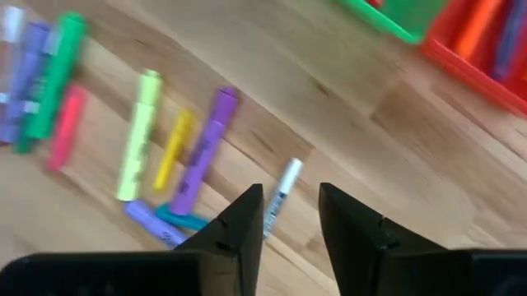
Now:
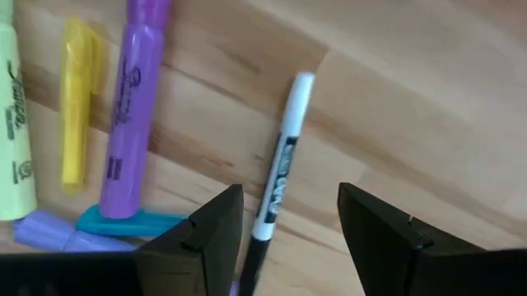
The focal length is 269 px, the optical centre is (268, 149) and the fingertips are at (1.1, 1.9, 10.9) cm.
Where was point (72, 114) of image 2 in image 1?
[169, 152]
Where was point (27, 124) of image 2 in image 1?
[148, 154]
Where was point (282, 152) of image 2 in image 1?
[276, 200]
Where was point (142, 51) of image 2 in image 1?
[212, 133]
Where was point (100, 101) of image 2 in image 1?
[184, 149]
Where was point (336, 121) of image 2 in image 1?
[313, 189]
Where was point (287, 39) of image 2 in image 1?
[291, 138]
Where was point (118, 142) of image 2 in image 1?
[189, 175]
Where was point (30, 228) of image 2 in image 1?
[133, 208]
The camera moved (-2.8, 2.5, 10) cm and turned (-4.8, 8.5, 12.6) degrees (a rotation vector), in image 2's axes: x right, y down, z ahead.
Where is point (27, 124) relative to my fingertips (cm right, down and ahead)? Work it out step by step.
Match in image 1: (148, 154)
Lens distortion: small
Without the rotation = (148, 154) rotated by (4.8, -8.5, -12.6) degrees = (99, 164)
Shift in x = 99 - 27 = 72 px
Pixels from centre = 99 - 268 = -169 px
Depth = (focal length * move right - pixels from centre * move ahead) / shift = (269 * (-2.8) - (-169) * 10) / 72 = (-753.2 - (-1690)) / 72 = 936.8 / 72 = 13.0 cm
Right of the camera ≈ -11.8 cm
Down from the camera ≈ -1.2 cm
From the fingertips = (right, down, depth) - fingertips = (-11.8, -1.2, 13.0) - (1.1, 1.9, 10.9) = (-12.9, -3.1, 2.1) cm
If I closed now, would that point be between the fingertips? no
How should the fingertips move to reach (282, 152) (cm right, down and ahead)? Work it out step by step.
Match in image 1: (276, 200)
Lens distortion: small
Without the rotation = (276, 200) rotated by (4.8, -8.5, -12.6) degrees = (245, 179)
Shift in x = 245 - 282 = -37 px
Pixels from centre = 245 - 268 = -23 px
Depth = (focal length * move right - pixels from centre * move ahead) / shift = (269 * (-2.8) - (-23) * 10) / (-37) = (-753.2 - (-230)) / (-37) = -523.2 / (-37) = 14.1 cm
Right of the camera = (x - centre x) * depth / focal length = (282 - 268) * 14.1 / 269 = 0.7 cm
Down from the camera = (y - centre y) * depth / focal length = (152 - 149) * 14.1 / 269 = 0.2 cm
From the fingertips = (right, down, depth) - fingertips = (0.7, 0.2, 14.1) - (1.1, 1.9, 10.9) = (-0.4, -1.7, 3.2) cm
If I closed now, would that point be between the fingertips? no
